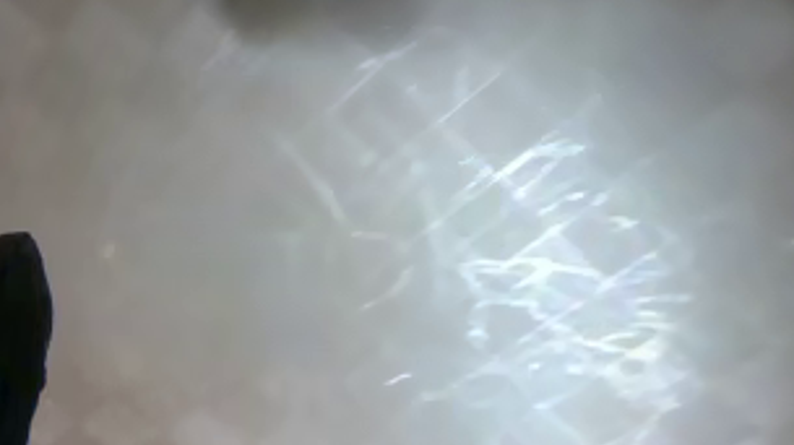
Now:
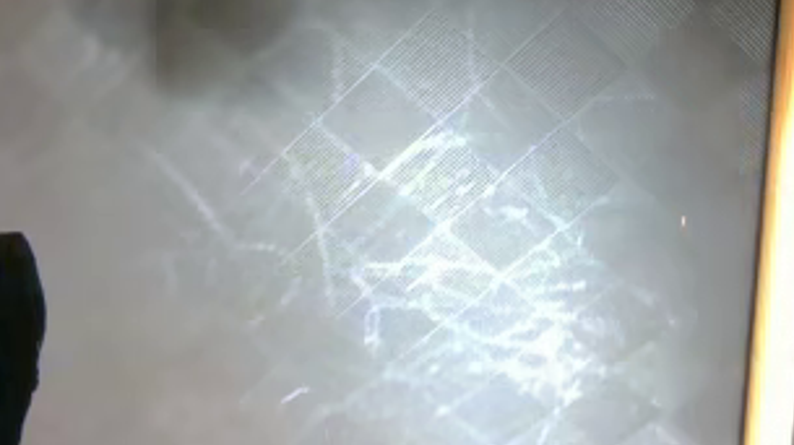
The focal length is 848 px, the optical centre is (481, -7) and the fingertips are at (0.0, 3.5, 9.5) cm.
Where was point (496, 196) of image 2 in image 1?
[608, 205]
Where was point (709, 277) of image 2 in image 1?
out of view
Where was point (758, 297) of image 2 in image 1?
out of view
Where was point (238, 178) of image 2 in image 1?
[361, 170]
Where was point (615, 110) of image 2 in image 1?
[733, 130]
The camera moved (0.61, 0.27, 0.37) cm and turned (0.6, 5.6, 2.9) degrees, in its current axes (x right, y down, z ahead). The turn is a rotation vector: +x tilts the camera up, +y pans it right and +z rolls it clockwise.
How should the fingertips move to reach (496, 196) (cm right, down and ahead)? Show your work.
Match in image 1: (608, 205)
Lens distortion: small
Without the rotation = (608, 205) rotated by (-0.6, -5.6, -2.9) degrees = (535, 208)
Disparity in x = 535 - 496 = 39 px
Pixels from centre = 535 - 481 = 54 px
Depth = (focal length · move right - pixels from centre · move ahead) / disparity = (848 · 0.61 - 54 · 0.37) / 39 = (517.28 - 19.98) / 39 = 497.3 / 39 = 12.8 cm
Right of the camera = (x - centre x) · depth / focal length = (496 - 481) · 12.8 / 848 = 0.2 cm
Down from the camera = (y - centre y) · depth / focal length = (196 - (-7)) · 12.8 / 848 = 3.1 cm
Offset = (right, down, depth) - fingertips = (0.2, 3.1, 12.8) - (0.0, 3.5, 9.5) = (0.2, -0.4, 3.3) cm
Would the fingertips close on that exact spot? no
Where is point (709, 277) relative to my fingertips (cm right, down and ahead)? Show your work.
Match in image 1: out of view, so can't triangulate
Estimated depth ≈ 12.8 cm
Right of the camera = (x - centre x) · depth / focal length = (709 - 481) · 12.8 / 848 = 3.4 cm
Down from the camera = (y - centre y) · depth / focal length = (277 - (-7)) · 12.8 / 848 = 4.3 cm
Offset = (right, down, depth) - fingertips = (3.4, 4.3, 12.8) - (0.0, 3.5, 9.5) = (3.4, 0.8, 3.3) cm
Would the fingertips close on that exact spot? no
